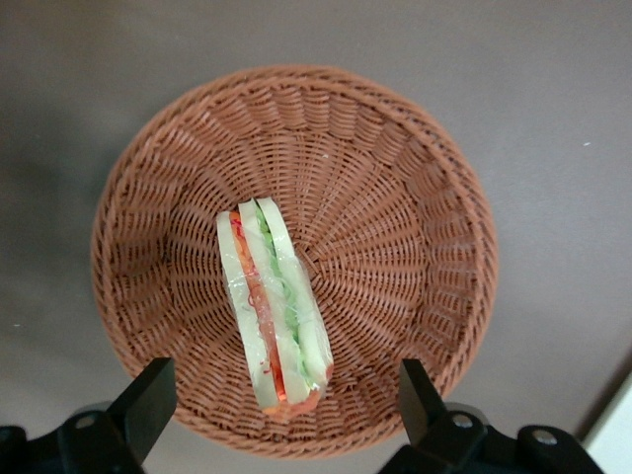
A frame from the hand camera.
**Question:** In which lateral direction, left or right, does the sandwich near (276, 301) sit relative to the gripper?
A. left
B. right
**Answer:** A

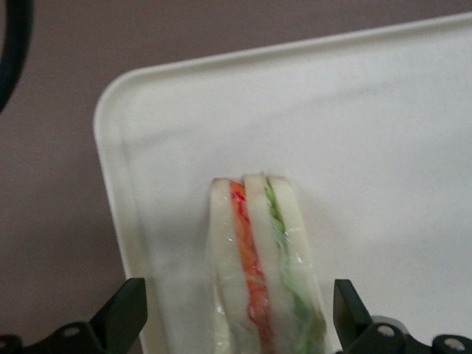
**Question:** In which lateral direction, left or right, does the sandwich near (264, 276) sit relative to the gripper?
A. left
B. right
**Answer:** B

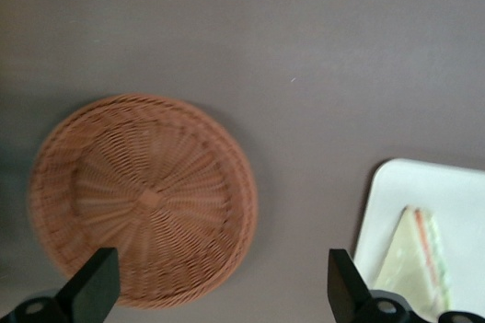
**Question:** In which lateral direction, left or right, does the basket near (144, 199) sit relative to the gripper?
A. left
B. right
**Answer:** A

